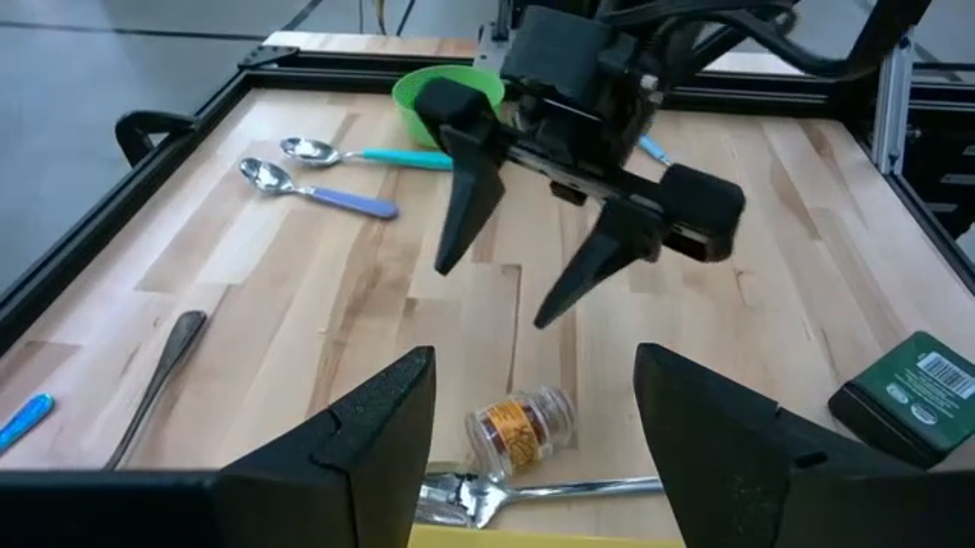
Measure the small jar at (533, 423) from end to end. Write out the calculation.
Physical size: about 6.7 cm
Endpoints: (476, 451), (572, 405)
Apparent size = sqrt((572 - 476)^2 + (451 - 405)^2) = 106 px
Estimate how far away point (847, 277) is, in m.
0.402
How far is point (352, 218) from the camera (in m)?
0.450
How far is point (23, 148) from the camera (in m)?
2.160
